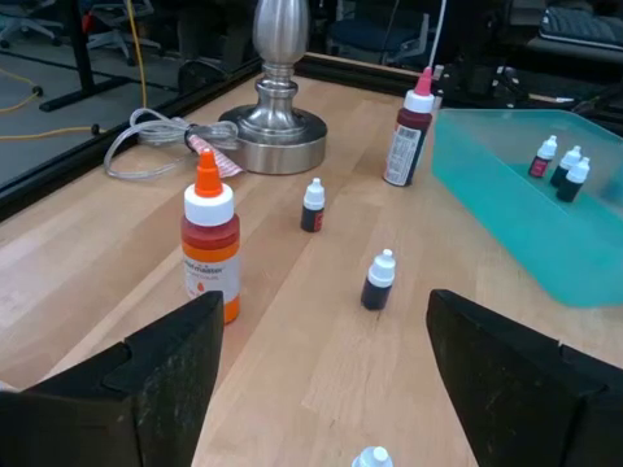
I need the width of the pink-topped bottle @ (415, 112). 3.2 cm
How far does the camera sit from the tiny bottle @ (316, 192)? 35.8 cm
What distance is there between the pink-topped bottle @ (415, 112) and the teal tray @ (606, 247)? 20.0 cm
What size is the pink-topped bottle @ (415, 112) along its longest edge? 12.0 cm
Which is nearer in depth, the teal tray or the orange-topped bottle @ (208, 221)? The orange-topped bottle
